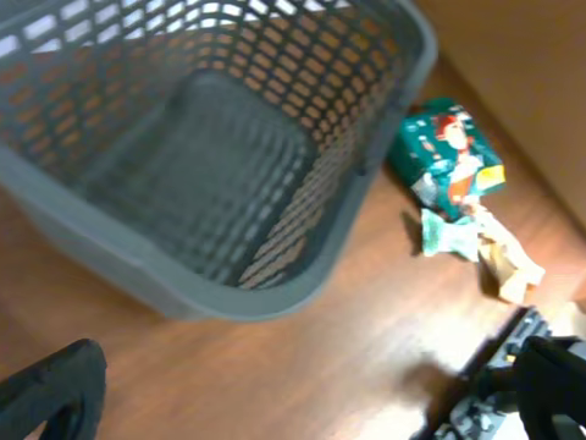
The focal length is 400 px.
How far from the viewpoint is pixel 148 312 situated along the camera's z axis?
48.3 cm

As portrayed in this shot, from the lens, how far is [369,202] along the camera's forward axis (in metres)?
0.681

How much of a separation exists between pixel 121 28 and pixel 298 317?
0.402 metres

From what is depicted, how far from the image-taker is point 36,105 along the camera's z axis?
0.369m

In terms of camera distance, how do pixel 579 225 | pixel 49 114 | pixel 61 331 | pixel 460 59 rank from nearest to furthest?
pixel 49 114 → pixel 61 331 → pixel 579 225 → pixel 460 59

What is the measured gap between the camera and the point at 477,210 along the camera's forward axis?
715 millimetres

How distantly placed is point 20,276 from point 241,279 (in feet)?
0.787

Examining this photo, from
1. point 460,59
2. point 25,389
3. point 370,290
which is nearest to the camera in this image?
point 25,389

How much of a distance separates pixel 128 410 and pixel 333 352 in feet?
0.841

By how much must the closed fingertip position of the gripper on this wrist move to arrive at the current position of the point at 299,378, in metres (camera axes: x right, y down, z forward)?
(0.003, 0.170, 0.415)

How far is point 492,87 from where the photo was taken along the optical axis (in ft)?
3.090

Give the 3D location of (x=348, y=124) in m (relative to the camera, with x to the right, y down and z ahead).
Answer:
(0.078, -0.134, 0.550)

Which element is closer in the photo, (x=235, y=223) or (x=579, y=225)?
(x=235, y=223)

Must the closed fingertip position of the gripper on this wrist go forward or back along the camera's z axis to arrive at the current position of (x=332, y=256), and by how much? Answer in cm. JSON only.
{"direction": "forward", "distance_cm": 18.2}

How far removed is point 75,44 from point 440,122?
1.901ft

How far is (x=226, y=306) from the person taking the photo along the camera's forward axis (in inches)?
9.55

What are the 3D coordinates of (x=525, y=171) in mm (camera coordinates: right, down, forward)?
(551, -114, 896)

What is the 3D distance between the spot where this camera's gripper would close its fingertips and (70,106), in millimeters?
419

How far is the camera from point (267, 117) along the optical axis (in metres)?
0.642

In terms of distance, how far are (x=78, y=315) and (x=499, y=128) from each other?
3.106ft

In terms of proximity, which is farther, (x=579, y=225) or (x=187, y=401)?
(x=579, y=225)

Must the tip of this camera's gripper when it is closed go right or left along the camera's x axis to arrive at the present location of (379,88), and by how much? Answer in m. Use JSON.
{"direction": "right", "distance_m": 0.100}

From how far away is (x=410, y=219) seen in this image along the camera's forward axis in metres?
0.699

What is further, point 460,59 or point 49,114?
point 460,59

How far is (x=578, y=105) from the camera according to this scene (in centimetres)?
81.7

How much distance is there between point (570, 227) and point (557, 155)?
0.566 feet

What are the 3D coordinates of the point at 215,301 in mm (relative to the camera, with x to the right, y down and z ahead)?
(-46, 49, 242)
